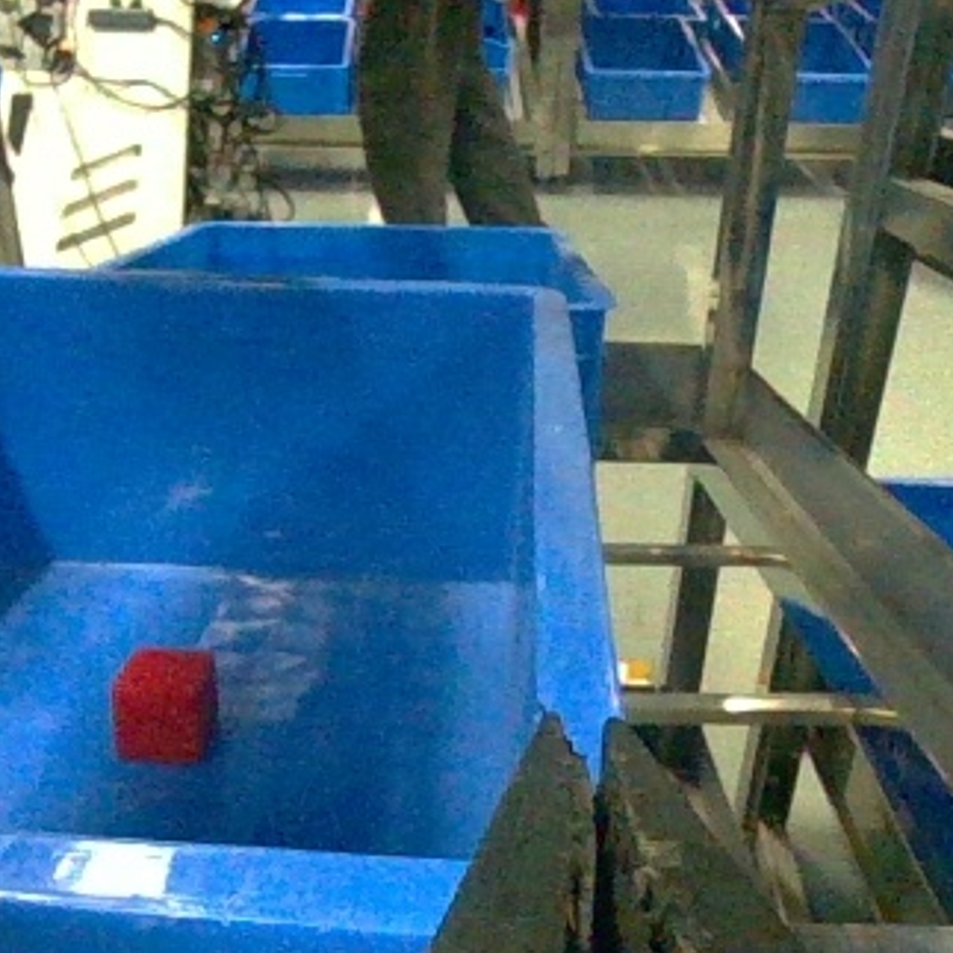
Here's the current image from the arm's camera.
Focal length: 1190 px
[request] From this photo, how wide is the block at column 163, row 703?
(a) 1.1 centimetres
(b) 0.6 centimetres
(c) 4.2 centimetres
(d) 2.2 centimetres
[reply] c
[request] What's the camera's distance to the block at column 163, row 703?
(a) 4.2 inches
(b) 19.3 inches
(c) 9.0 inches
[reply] b
